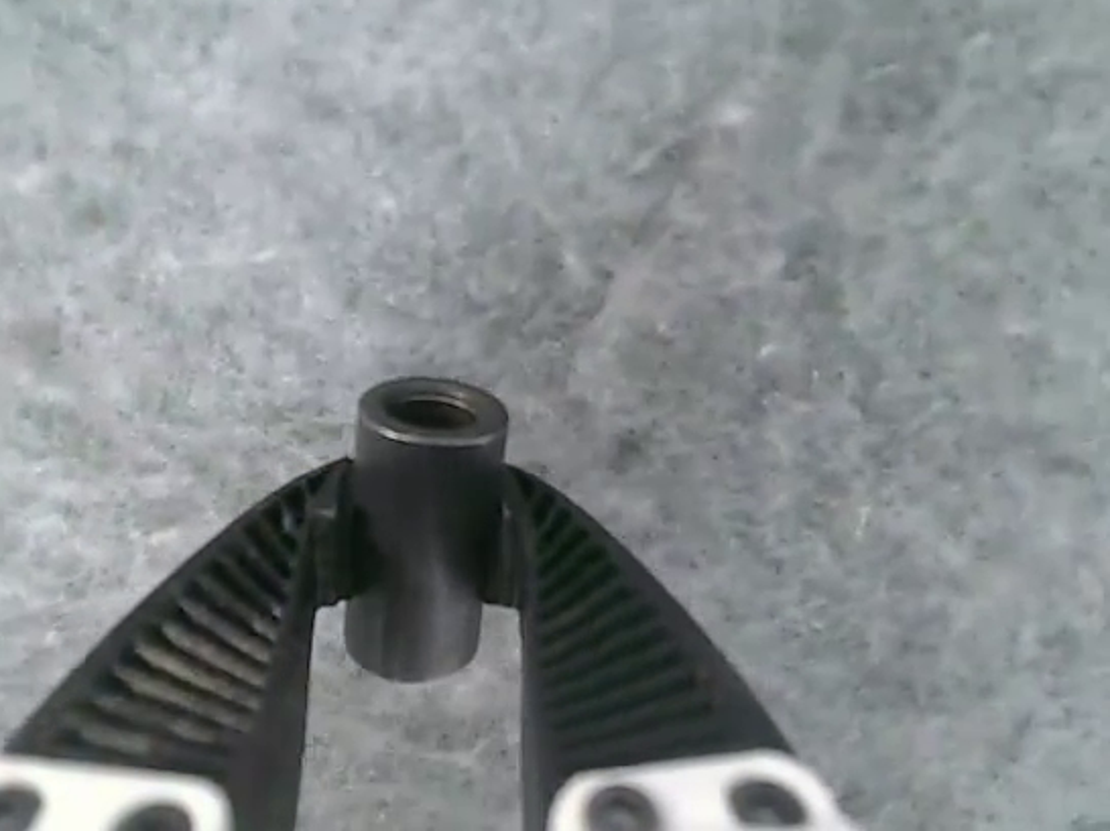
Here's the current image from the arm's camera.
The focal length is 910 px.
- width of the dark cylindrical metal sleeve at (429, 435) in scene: 18 millimeters
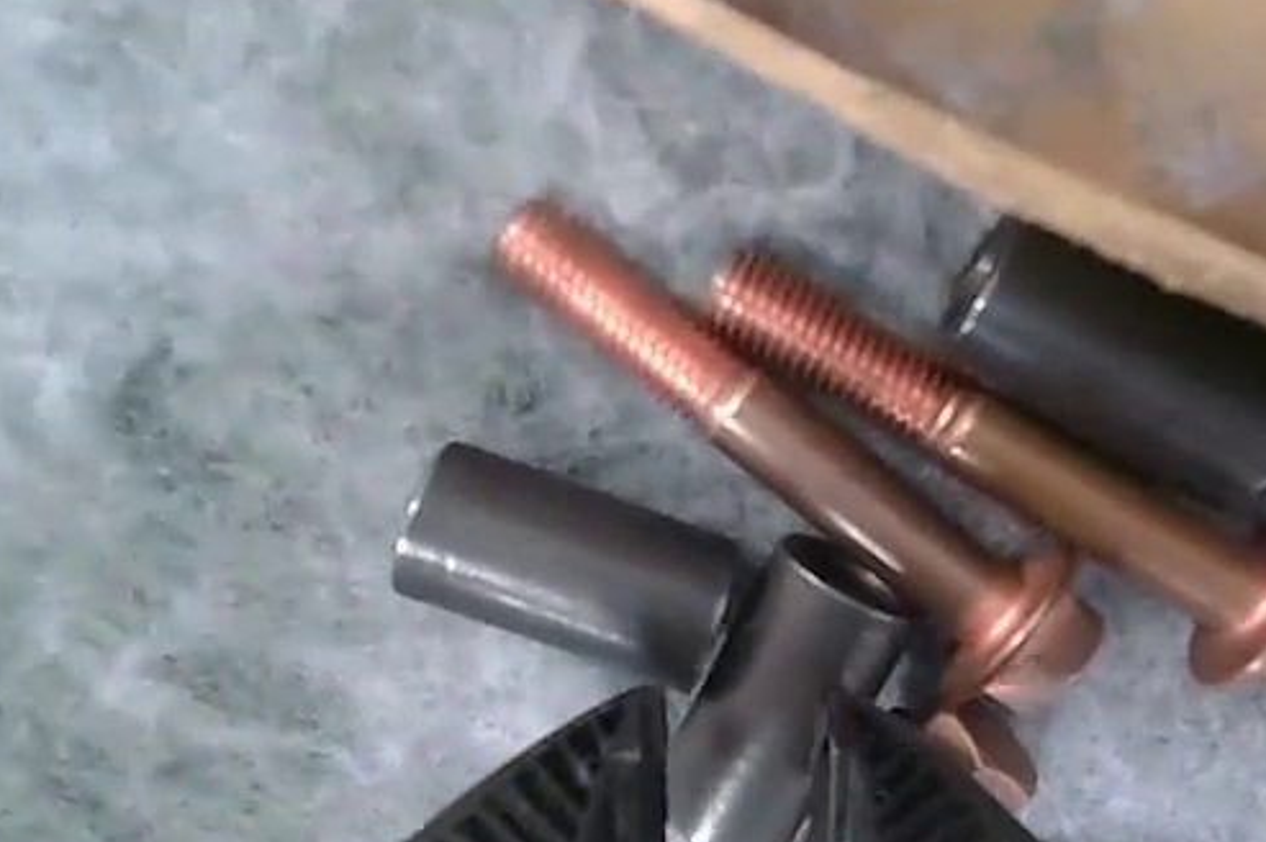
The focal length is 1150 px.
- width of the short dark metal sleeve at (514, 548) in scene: 18 millimeters
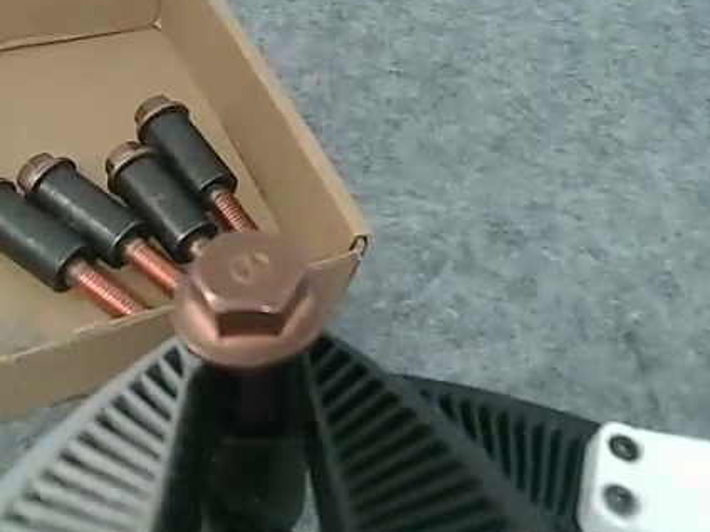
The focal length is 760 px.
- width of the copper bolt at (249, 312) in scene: 21 millimeters
